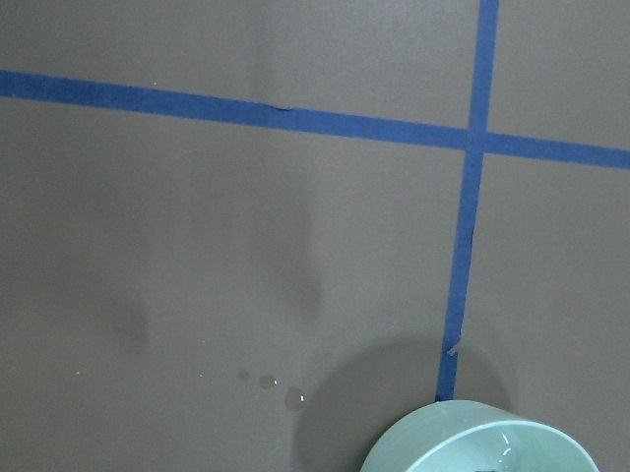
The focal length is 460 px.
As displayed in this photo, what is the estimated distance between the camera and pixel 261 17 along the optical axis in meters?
0.196

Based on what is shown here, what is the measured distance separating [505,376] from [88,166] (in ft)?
0.741

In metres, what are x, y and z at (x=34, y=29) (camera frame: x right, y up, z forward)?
(-0.111, 0.082, 0.180)

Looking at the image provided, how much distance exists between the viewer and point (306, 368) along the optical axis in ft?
0.716

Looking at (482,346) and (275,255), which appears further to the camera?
(482,346)

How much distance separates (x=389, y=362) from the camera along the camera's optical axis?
0.227 metres

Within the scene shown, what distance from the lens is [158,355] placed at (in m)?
0.204

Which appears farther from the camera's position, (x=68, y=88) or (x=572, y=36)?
(x=572, y=36)

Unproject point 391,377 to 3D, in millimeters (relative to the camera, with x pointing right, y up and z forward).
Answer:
(38, -69, 228)

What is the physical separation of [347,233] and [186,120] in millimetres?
87

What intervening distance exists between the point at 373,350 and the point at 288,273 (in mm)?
58

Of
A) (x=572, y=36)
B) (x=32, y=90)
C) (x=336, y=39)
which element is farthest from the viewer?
(x=572, y=36)

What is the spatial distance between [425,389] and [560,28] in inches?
7.59

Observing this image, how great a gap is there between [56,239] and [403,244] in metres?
0.153

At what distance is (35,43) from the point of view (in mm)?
180

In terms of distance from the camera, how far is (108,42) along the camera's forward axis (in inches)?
7.30

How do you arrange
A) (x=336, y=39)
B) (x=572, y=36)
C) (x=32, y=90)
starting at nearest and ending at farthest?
(x=32, y=90), (x=336, y=39), (x=572, y=36)

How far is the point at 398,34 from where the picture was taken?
209mm

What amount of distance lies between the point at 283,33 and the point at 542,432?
20.8cm

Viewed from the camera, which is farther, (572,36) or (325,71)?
(572,36)

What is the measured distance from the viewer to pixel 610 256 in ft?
0.807

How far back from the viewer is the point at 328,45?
0.666 ft

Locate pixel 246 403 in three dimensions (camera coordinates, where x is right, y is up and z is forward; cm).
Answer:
(-3.2, -7.8, 21.4)
